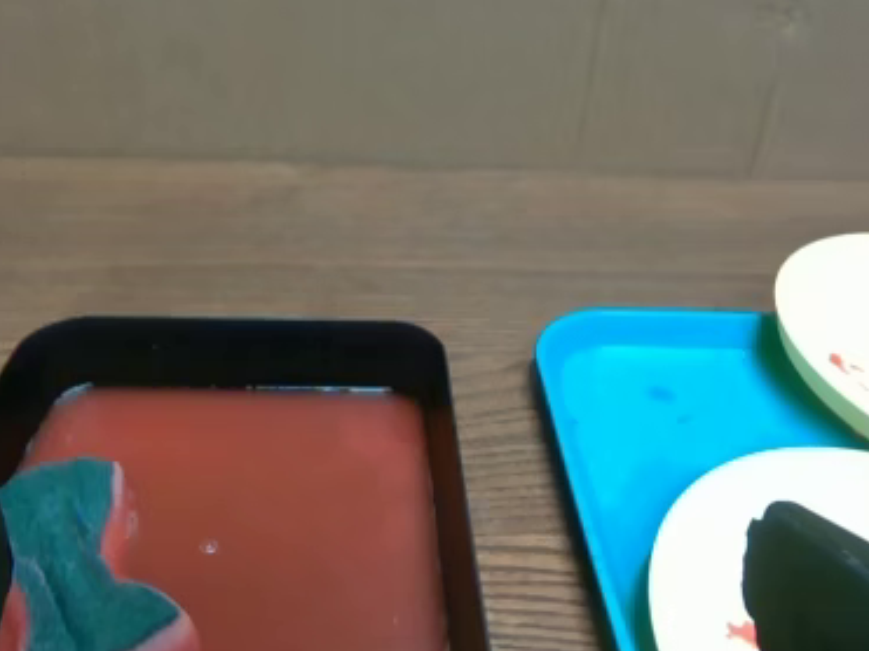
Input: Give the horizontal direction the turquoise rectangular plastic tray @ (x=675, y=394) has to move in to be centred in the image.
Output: Left
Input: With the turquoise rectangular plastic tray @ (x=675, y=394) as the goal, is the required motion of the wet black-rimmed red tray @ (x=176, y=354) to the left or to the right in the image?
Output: Right
